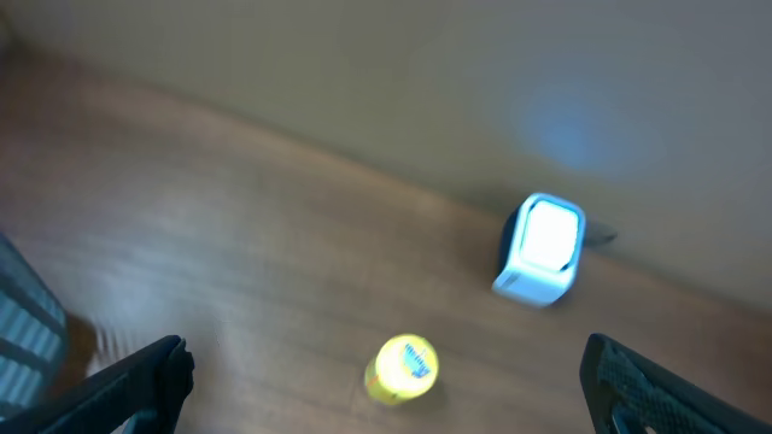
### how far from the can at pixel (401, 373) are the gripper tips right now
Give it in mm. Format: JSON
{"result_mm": 283}

